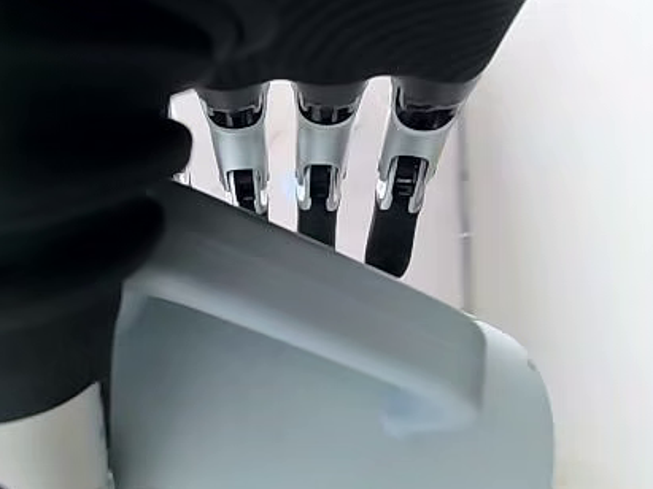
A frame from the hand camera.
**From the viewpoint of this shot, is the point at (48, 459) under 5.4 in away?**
yes

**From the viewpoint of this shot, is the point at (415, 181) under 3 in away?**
no

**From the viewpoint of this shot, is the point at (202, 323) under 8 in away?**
yes

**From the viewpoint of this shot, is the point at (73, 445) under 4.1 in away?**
yes

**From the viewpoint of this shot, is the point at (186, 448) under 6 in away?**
yes

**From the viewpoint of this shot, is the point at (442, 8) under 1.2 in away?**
no

